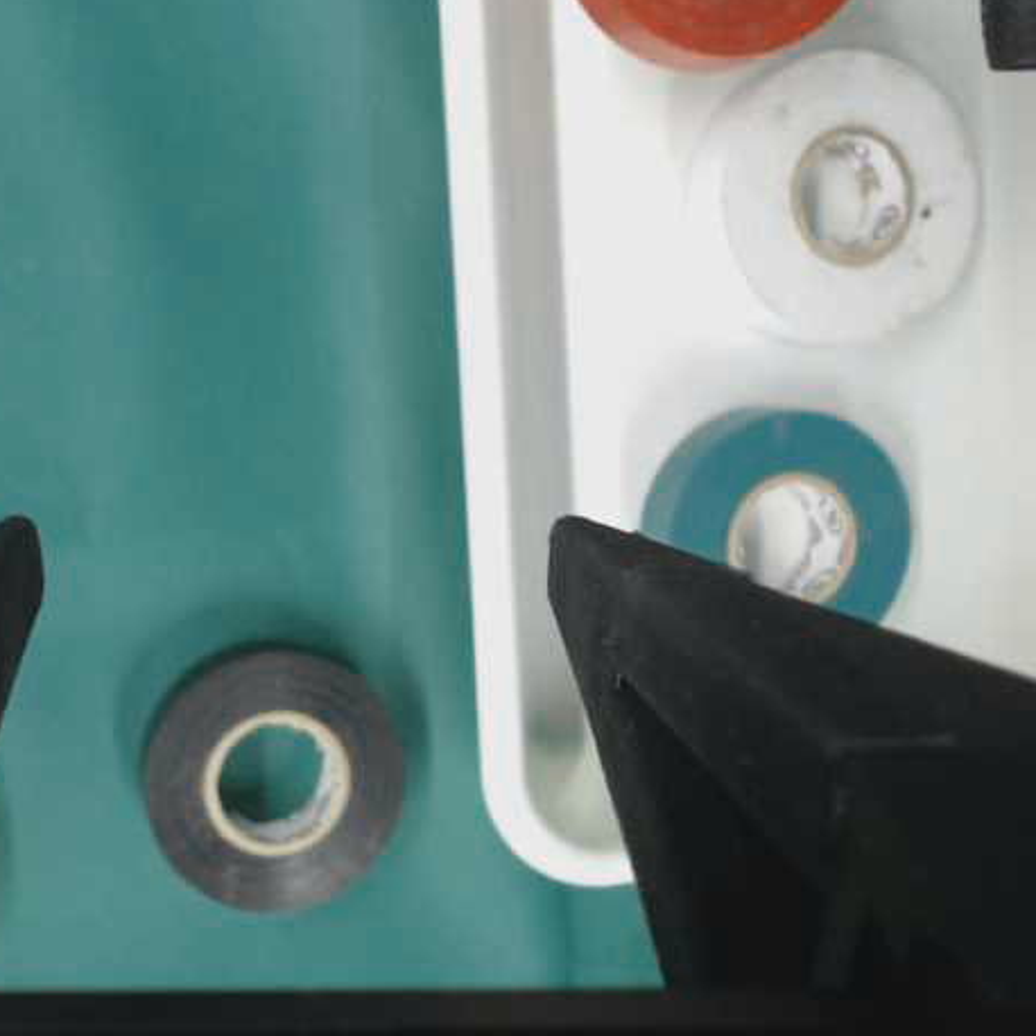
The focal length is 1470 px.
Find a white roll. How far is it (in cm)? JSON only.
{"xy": [851, 195], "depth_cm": 39.9}
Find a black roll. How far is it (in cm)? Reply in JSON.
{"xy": [274, 777], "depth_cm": 38.3}
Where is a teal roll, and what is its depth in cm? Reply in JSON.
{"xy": [777, 516], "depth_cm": 40.2}
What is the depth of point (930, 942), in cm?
7.9
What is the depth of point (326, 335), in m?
0.375
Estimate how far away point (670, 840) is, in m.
0.124
